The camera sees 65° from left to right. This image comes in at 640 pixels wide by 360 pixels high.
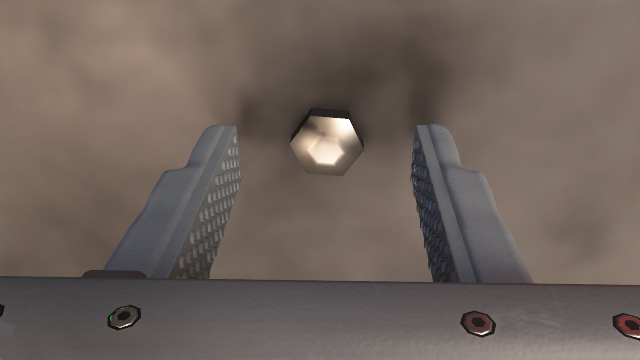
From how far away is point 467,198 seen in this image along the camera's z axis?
4.68 inches

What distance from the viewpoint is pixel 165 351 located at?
67 millimetres

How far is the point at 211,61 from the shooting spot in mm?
167

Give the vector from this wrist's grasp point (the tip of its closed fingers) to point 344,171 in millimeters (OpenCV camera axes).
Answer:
(7, 6, 15)

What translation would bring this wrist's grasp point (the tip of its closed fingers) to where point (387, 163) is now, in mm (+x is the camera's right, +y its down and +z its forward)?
(23, 3, 21)

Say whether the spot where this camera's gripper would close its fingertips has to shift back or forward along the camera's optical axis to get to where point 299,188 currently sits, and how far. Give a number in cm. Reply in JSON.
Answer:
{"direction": "forward", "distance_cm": 2.8}

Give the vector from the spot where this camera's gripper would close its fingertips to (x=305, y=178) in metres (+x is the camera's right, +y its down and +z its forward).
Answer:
(-0.007, 0.009, 0.026)

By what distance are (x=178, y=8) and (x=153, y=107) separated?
37mm

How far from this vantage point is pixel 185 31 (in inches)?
6.38

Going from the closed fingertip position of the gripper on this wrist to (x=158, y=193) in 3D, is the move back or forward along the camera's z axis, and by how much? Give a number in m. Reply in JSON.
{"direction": "back", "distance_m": 0.039}

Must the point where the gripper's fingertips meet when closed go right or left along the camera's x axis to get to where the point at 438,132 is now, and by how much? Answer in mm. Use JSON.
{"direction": "right", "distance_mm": 34}

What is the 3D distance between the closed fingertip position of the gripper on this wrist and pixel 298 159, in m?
0.016

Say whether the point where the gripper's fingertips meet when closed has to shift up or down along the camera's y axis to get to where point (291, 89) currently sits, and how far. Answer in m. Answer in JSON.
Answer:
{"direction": "up", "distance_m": 0.022}

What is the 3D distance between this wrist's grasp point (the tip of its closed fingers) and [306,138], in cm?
1.1

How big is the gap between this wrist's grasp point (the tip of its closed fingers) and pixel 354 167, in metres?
0.025

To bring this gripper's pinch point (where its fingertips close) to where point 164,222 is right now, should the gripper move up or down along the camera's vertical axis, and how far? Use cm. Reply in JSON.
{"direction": "down", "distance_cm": 1.9}

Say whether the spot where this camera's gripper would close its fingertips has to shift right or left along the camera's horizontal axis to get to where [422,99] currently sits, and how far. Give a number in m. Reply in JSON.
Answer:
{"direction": "right", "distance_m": 0.033}

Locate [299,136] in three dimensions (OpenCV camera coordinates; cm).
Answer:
(-0.7, -1.5, 17.1)

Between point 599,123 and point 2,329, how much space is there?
179 millimetres

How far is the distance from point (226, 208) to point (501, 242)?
0.077 metres
